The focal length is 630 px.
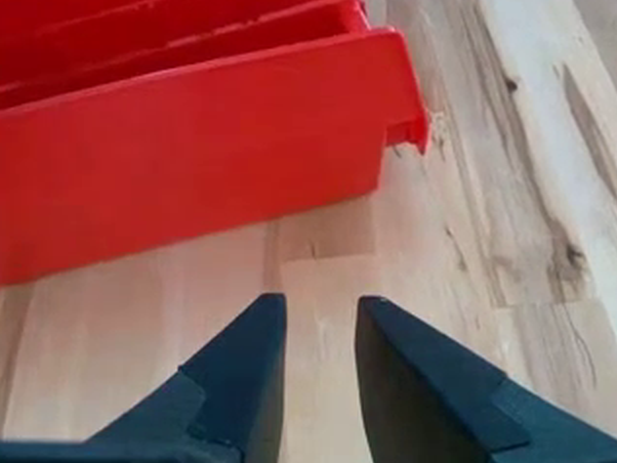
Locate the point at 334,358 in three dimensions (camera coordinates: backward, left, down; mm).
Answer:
(-265, -10, 53)

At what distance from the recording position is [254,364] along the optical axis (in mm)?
78

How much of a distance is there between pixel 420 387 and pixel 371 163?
0.702 feet

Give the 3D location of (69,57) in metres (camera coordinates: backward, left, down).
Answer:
(-0.289, 0.113, -0.082)

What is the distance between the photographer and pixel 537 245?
288 mm

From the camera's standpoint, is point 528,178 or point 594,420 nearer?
point 594,420

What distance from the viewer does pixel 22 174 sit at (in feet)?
0.765

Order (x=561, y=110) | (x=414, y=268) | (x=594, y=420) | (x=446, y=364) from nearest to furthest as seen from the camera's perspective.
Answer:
(x=446, y=364)
(x=594, y=420)
(x=414, y=268)
(x=561, y=110)

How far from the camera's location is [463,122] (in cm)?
33.2

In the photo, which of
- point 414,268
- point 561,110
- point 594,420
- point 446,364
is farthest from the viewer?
point 561,110

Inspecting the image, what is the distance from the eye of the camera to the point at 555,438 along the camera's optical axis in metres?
0.063

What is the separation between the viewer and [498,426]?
6.5 centimetres

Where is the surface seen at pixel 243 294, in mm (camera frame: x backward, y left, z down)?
(-285, 30, 28)

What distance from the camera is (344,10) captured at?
0.304 meters

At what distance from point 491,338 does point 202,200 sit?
13.4 cm

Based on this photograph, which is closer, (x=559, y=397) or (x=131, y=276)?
(x=559, y=397)

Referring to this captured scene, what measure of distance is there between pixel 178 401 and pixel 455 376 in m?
0.033

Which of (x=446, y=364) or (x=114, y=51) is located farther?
(x=114, y=51)

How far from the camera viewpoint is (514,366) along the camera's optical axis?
0.845 ft

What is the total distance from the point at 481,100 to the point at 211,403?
11.91 inches

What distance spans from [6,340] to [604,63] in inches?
13.13

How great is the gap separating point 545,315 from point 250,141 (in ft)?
0.462

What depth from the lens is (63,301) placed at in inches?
11.35
